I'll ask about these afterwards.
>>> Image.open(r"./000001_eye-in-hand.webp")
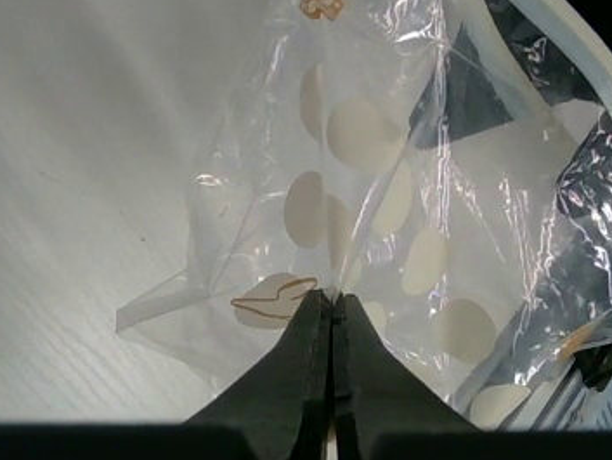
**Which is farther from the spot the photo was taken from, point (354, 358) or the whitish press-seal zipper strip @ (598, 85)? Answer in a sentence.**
Of point (354, 358) and the whitish press-seal zipper strip @ (598, 85), the one sitting further away is the whitish press-seal zipper strip @ (598, 85).

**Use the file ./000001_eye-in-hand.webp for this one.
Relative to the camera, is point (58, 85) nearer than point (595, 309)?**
No.

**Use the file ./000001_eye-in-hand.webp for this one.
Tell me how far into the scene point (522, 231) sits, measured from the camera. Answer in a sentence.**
As far as I can tell, point (522, 231) is 183 mm from the camera.

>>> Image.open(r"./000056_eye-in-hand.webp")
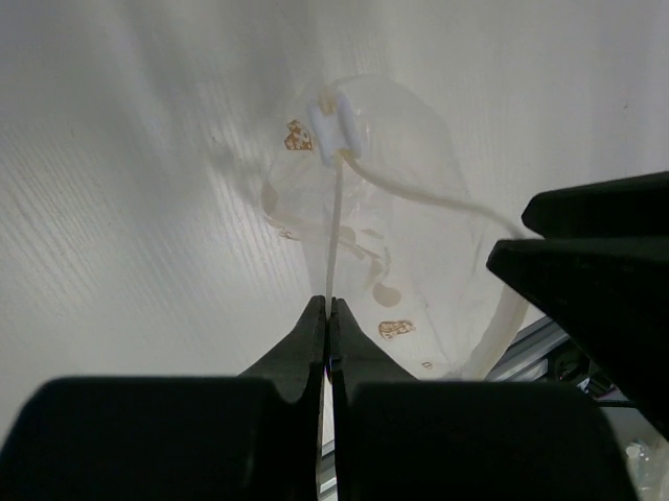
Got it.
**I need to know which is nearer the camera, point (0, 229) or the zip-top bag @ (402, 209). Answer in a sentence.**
Of point (0, 229) and the zip-top bag @ (402, 209), the shallower in depth is point (0, 229).

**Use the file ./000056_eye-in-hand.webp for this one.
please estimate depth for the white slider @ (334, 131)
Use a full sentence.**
The distance between the camera and the white slider @ (334, 131) comes out to 253 mm.

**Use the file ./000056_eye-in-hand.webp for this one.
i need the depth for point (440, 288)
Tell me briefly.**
The z-distance from the camera to point (440, 288) is 350 mm.

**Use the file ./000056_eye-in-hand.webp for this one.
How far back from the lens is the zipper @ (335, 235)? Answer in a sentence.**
From where the picture was taken, the zipper @ (335, 235) is about 271 mm away.

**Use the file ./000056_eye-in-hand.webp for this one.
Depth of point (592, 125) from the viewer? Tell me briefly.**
The z-distance from the camera to point (592, 125) is 351 mm.

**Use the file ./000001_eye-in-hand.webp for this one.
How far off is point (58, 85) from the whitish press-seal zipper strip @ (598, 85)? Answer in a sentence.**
The real-world distance between the whitish press-seal zipper strip @ (598, 85) and point (58, 85) is approximately 219 mm.

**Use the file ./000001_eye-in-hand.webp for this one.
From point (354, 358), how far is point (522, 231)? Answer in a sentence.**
The real-world distance between point (354, 358) and point (522, 231) is approximately 98 mm.

